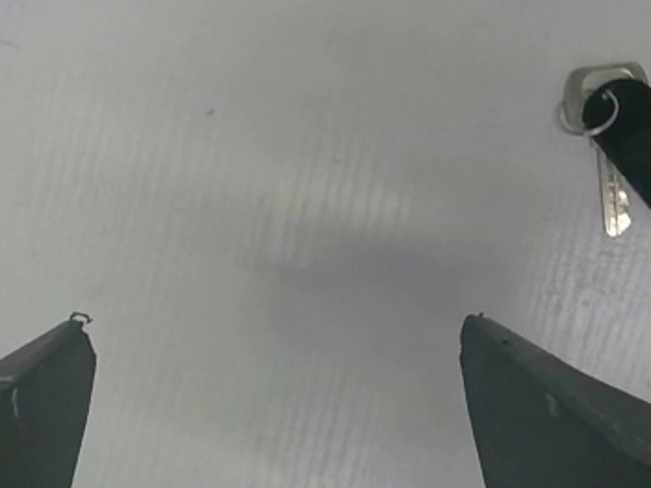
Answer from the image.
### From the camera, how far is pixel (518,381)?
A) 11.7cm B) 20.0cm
A

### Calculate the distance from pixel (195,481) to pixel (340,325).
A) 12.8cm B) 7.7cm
B

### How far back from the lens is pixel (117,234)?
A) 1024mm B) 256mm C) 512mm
B

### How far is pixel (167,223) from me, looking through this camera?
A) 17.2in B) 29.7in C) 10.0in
C

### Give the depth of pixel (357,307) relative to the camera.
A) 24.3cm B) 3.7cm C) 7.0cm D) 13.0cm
A

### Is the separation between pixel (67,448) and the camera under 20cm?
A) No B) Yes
B

